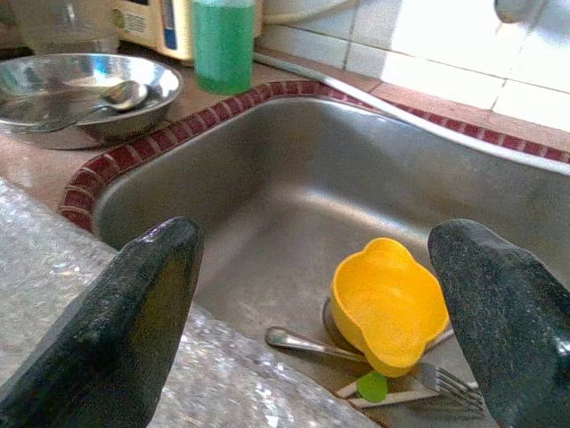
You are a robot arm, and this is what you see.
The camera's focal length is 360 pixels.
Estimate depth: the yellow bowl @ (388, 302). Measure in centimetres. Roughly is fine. That's 34 centimetres.
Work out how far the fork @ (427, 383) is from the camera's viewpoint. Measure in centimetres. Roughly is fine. It's about 31 centimetres away.
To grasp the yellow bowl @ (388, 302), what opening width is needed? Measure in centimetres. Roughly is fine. 10 centimetres, roughly.
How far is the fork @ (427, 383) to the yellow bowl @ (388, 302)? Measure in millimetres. Looks like 75 millimetres.
